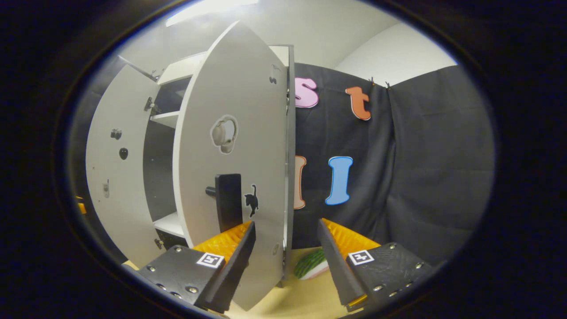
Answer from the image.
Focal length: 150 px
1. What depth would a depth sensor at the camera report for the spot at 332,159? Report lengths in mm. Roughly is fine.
About 739 mm
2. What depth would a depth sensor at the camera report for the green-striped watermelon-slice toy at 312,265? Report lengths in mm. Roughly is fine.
About 475 mm
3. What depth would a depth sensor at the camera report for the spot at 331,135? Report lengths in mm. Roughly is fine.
About 736 mm
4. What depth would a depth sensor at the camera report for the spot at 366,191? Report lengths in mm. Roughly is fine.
About 757 mm
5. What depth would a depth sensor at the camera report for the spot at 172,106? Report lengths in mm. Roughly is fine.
About 428 mm
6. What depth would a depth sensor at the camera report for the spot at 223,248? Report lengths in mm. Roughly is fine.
About 84 mm
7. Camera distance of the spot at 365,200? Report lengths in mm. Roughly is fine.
About 757 mm
